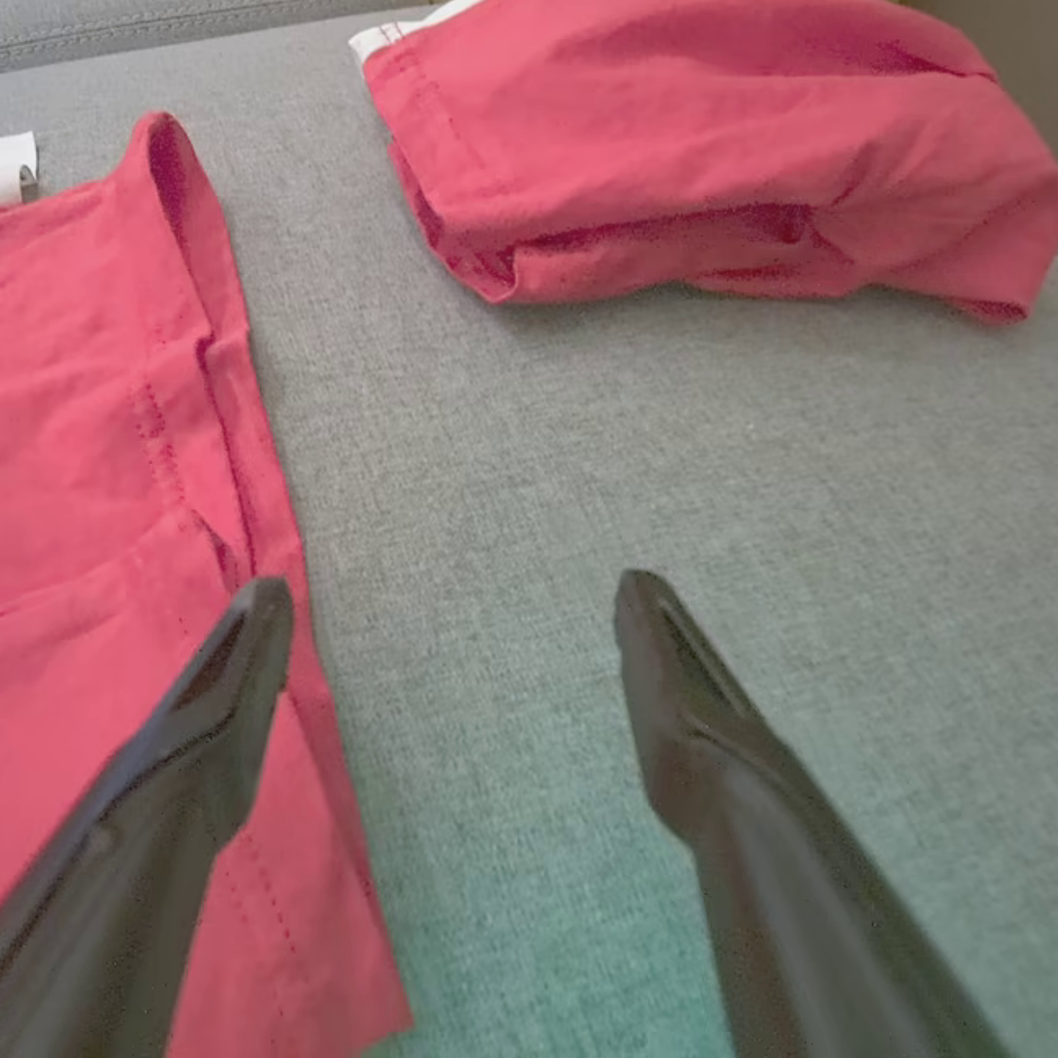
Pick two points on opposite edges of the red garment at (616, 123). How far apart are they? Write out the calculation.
Real span ≈ 16.9 cm
Opposite edges: (383, 115), (1040, 140)
Span in pixels = √((1040 − 383)² + (140 − 115)²) = 657 px
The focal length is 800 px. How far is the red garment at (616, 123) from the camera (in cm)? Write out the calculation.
Depth = focal length × real span / span in pixels = 800 × 16.9 / 657 = 20.6 cm
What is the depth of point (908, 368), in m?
0.20
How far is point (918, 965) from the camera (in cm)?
5.7
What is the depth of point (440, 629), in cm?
15.4
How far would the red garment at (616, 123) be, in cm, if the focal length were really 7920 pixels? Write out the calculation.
Depth = focal length × real span / span in pixels = 7920 × 16.9 / 657 = 203.7 cm
